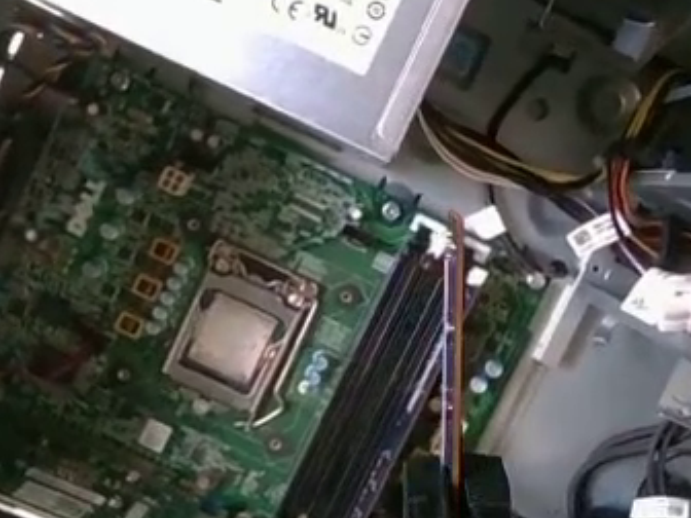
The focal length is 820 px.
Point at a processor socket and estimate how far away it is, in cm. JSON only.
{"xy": [237, 342], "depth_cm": 36.2}
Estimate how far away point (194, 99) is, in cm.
35.9
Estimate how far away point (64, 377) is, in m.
0.365
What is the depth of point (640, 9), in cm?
22.0
